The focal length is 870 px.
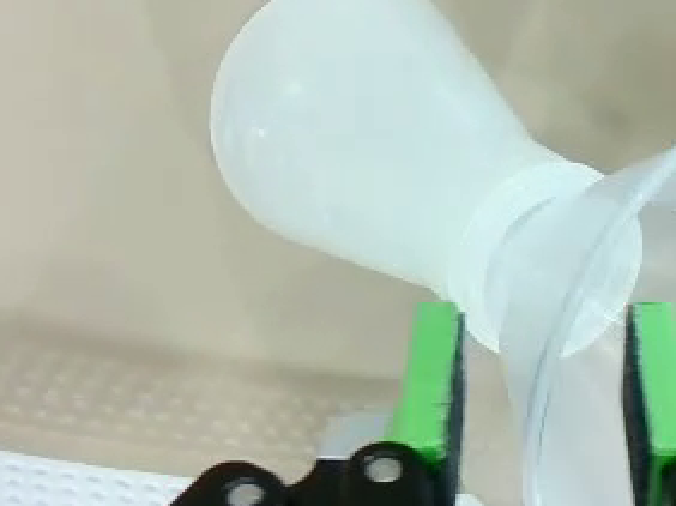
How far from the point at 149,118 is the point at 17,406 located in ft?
0.429

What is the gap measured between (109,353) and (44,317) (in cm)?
3.1

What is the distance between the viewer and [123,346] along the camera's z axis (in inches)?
13.64

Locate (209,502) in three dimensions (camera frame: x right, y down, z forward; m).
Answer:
(-0.016, 0.030, 0.103)

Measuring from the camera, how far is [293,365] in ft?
1.226

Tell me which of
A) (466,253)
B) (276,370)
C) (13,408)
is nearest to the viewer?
(466,253)

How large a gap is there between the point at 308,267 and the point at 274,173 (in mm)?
64

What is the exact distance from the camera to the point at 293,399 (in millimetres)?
380

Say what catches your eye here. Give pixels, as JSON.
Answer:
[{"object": "flask", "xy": [353, 142]}]

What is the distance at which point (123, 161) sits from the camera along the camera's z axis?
320 millimetres

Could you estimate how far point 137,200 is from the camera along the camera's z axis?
32.7 cm

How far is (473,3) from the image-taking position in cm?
33.7

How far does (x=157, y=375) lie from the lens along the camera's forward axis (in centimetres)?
35.5

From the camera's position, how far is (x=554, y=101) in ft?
1.197

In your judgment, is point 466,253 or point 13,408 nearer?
point 466,253

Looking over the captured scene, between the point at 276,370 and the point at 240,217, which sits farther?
the point at 276,370

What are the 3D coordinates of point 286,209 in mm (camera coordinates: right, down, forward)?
(-19, -15, 314)
